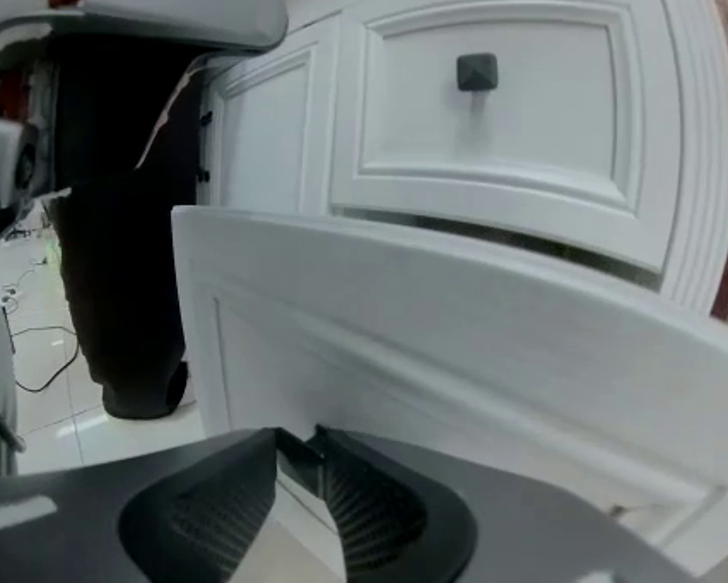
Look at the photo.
### Say whether pixel (330, 89) is located less than 20 in from the camera that shot this. Return JSON.
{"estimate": true}

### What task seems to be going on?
A gripper seems to be opening or closing a drawer or door of a white cabinet.

### Taking depth into account, what's the distance between the spot located at (299, 448) and pixel (190, 185) in inches? Return JSON.
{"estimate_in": 15.6}

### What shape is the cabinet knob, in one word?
Square

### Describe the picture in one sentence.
A dark gripper reaches toward an open panel of a white cabinet, with a tall black object and a pale tiled floor to the left.

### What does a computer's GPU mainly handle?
Graphics and parallel calculations

